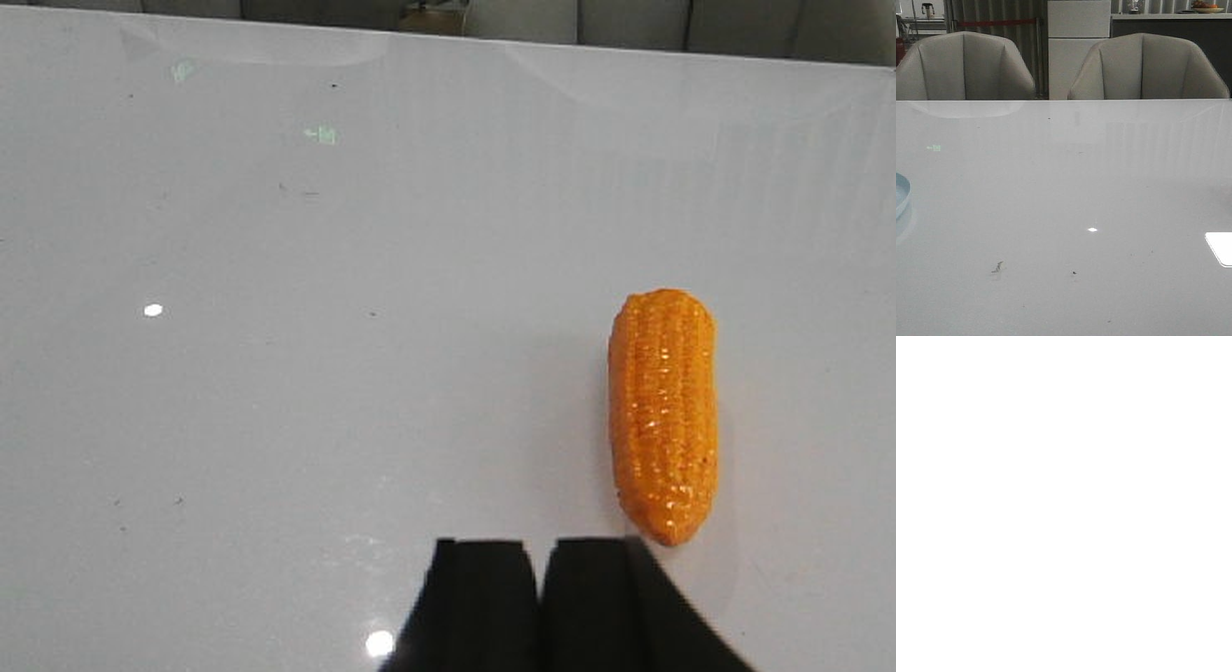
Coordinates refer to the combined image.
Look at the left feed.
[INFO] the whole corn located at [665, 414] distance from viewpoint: 31 cm
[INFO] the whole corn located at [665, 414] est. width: 4 cm
